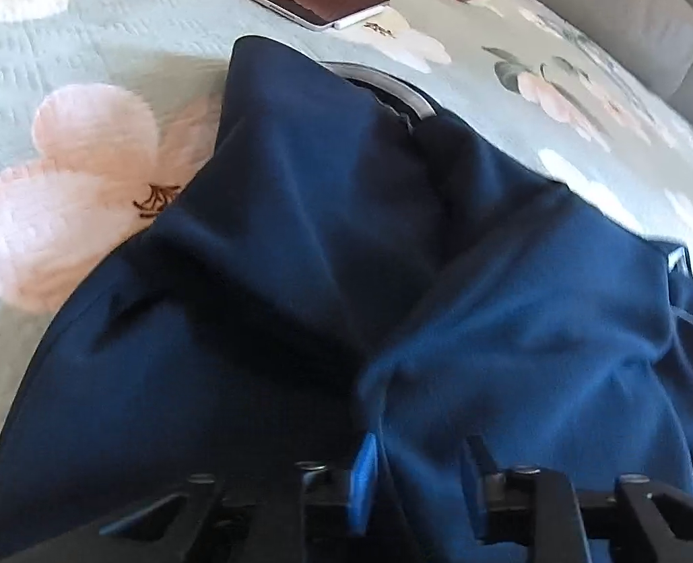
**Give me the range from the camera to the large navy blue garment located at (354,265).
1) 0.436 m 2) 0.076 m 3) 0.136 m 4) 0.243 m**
4)

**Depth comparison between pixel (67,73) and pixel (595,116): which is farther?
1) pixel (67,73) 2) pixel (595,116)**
2)

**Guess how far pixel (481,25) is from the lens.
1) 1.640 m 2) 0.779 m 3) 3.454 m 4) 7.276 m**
2)

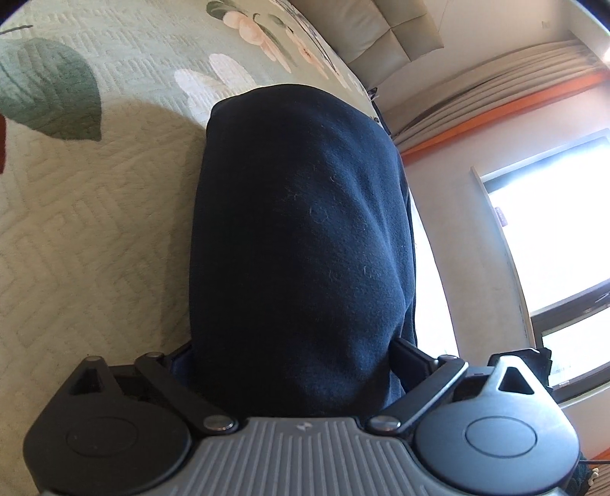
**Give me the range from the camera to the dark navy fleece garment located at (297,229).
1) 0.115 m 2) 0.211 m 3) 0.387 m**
1)

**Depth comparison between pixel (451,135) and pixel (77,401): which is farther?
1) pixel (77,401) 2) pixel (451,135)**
2)

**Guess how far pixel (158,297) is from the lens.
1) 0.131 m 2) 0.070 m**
1)

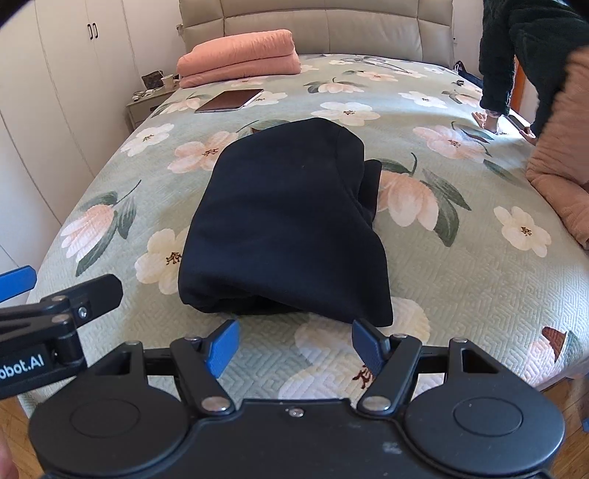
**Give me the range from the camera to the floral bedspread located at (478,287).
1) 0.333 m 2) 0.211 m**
1)

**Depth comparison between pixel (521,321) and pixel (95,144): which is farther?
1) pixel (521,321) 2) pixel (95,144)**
2)

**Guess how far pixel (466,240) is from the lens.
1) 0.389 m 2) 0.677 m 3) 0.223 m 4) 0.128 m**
1)

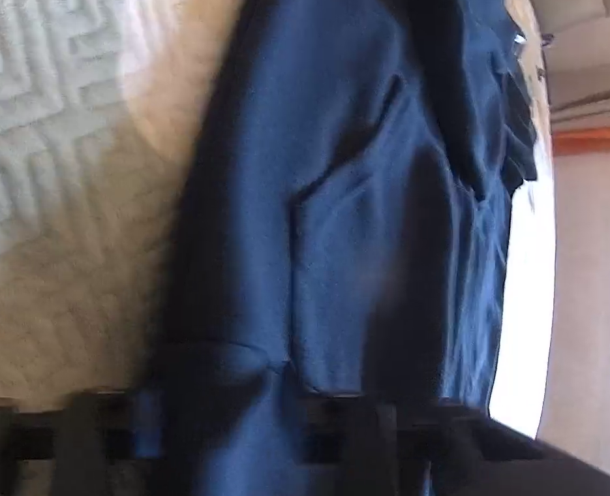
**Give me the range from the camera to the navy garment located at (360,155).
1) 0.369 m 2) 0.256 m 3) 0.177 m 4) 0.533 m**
2)

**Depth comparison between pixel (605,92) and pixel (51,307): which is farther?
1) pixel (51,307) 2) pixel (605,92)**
2)

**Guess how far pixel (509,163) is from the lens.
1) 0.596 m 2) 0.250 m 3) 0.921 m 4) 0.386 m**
1)

